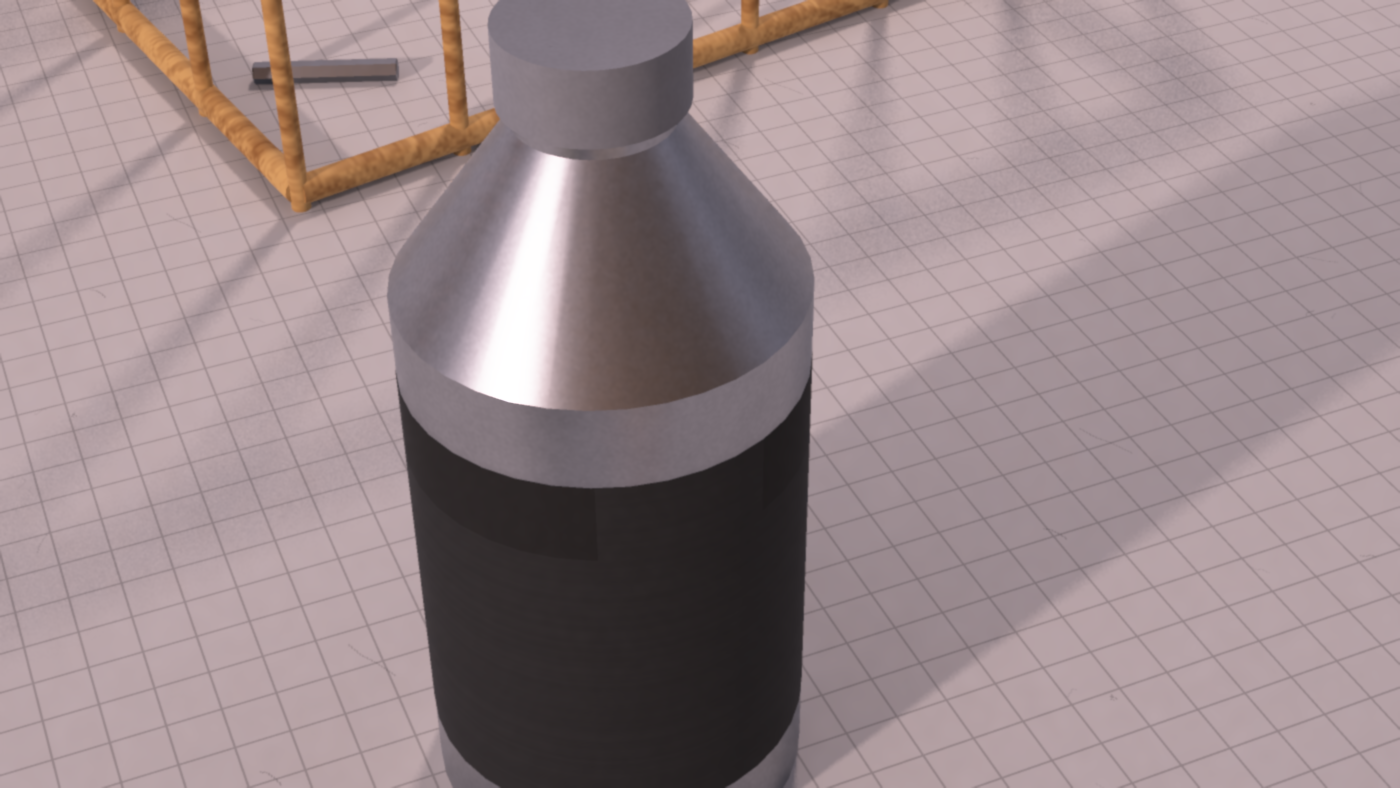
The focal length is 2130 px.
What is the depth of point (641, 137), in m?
0.31
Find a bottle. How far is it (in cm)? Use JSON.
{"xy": [607, 424], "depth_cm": 31.5}
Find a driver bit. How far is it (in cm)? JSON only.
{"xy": [333, 71], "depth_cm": 59.3}
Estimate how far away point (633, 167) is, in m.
0.31
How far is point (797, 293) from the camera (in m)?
0.33
